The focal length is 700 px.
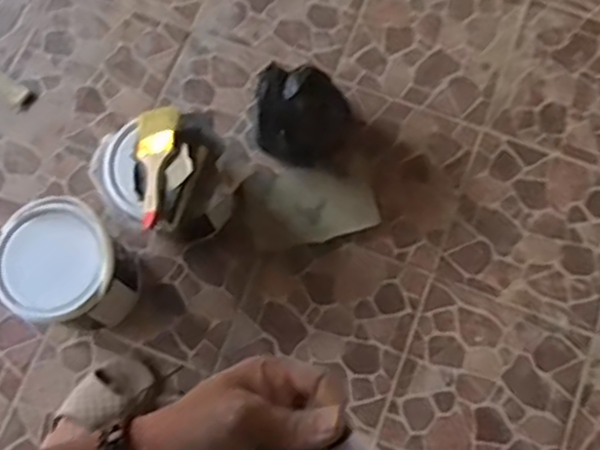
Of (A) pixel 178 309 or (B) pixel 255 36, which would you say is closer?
(A) pixel 178 309

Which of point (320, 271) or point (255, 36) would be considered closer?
point (320, 271)

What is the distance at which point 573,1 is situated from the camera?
1.372m

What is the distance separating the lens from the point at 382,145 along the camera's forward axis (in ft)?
4.312

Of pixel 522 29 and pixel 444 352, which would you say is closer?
pixel 444 352

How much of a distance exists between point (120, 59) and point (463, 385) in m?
0.903

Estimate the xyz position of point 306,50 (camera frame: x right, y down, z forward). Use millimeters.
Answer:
(14, -347, 1384)

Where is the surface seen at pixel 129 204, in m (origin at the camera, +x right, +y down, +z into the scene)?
(-0.268, -0.032, 1.105)

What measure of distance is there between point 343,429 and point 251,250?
3.013 feet

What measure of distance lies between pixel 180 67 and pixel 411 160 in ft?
1.610

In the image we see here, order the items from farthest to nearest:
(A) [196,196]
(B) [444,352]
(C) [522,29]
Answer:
(C) [522,29]
(B) [444,352]
(A) [196,196]

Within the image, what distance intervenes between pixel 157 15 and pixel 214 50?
0.453 ft

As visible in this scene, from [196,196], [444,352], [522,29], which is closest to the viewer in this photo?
[196,196]

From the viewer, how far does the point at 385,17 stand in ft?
4.557

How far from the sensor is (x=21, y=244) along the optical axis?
1.092m

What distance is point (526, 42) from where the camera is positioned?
1353 mm

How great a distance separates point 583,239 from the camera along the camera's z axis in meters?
1.248

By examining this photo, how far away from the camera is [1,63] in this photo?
1.398m

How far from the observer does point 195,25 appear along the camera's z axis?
1393mm

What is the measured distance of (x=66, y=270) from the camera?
1.061m

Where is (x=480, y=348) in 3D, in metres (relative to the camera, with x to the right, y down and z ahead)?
(0.315, 0.216, 1.204)

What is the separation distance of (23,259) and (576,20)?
110.7 centimetres

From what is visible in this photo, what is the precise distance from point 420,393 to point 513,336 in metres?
0.194
